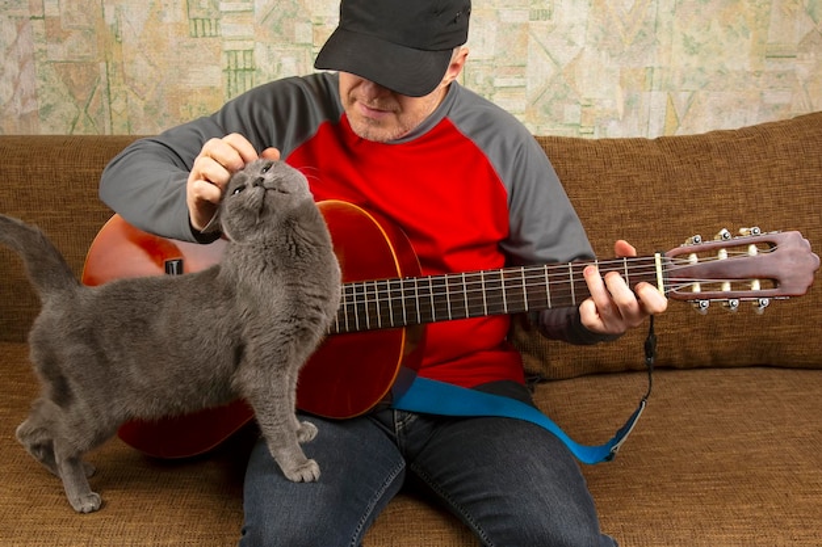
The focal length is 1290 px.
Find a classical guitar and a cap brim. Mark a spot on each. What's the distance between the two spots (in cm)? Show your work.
Classical guitar: pixel (419, 301), depth ≈ 177.1 cm
Cap brim: pixel (384, 62), depth ≈ 172.3 cm
Offset in the image plane ≈ 32.3 cm
Depth offset = 177.1 - 172.3 = 4.8 cm
Straight-line distance = √(offset in the image plane² + depth offset²) = √(32.3² + 4.8²) = 32.7 cm
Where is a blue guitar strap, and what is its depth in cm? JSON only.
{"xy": [515, 408], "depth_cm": 181.3}
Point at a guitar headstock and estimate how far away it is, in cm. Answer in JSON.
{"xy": [741, 268], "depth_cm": 163.6}
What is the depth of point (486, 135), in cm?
193.3
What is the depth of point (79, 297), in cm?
165.9
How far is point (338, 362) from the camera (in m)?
1.793
